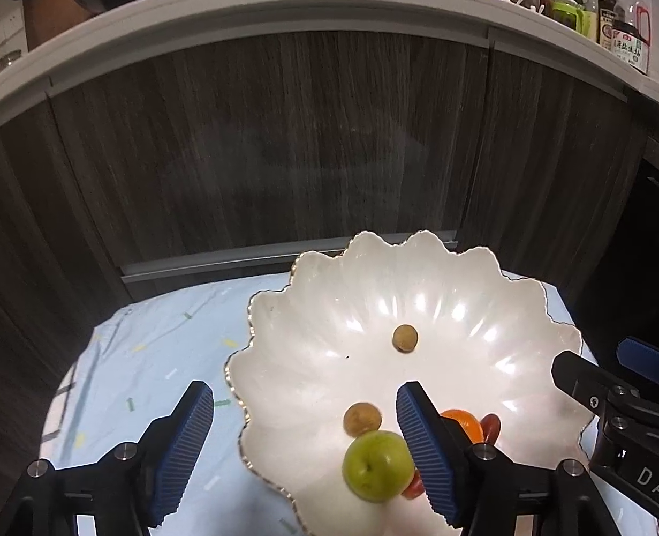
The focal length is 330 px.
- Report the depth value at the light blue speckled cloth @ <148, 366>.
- ~27.2 cm
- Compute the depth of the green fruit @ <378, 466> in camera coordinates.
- ~17.1 cm
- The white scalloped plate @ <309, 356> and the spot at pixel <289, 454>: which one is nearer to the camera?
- the spot at pixel <289, 454>
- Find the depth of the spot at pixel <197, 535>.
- ~16.1 cm
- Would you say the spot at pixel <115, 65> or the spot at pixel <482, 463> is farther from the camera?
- the spot at pixel <115, 65>
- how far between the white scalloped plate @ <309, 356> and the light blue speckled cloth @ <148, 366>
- ~15.8 cm
